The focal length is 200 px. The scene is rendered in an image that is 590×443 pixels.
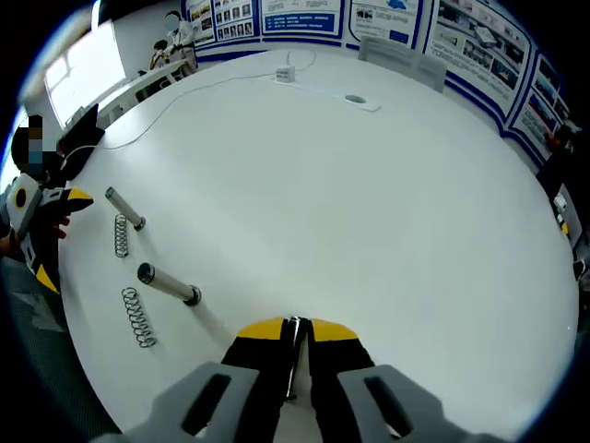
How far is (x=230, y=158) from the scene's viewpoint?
0.204 meters

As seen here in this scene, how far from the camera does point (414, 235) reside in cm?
15.7

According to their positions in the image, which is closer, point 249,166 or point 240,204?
point 240,204

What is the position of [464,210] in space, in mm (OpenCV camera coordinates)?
(204, -21, 175)

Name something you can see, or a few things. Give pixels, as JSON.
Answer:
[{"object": "held pin", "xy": [292, 355]}]

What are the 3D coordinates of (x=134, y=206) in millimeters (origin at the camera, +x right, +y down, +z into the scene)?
(-198, -26, 171)

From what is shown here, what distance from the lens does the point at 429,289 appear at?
0.131 m

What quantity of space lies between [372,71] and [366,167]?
1.935 ft

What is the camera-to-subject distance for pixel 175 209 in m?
0.168

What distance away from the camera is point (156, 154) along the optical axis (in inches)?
8.64

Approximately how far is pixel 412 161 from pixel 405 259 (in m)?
0.145

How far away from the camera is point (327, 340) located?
3.14 inches

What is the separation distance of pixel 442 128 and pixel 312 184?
0.350 metres

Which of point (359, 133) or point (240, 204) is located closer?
point (240, 204)

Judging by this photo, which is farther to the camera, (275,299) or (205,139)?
(205,139)

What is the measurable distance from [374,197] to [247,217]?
121 mm

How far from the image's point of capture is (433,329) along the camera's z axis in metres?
0.114

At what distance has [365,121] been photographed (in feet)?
0.843
